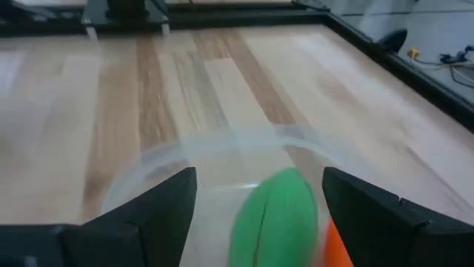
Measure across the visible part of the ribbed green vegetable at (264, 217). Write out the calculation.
Real span ~ 4.6 cm
Endpoints: (237, 217), (316, 217)
Apparent span = 316 - 237 = 79 px
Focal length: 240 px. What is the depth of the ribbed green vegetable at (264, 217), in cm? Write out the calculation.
Depth = focal length * real span / apparent span = 240 * 4.6 / 79 = 14.0 cm
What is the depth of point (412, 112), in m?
0.295
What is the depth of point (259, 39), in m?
0.403
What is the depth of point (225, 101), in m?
0.277
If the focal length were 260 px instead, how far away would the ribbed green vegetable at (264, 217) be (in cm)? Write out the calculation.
Depth = focal length * real span / apparent span = 260 * 4.6 / 79 = 15.1 cm
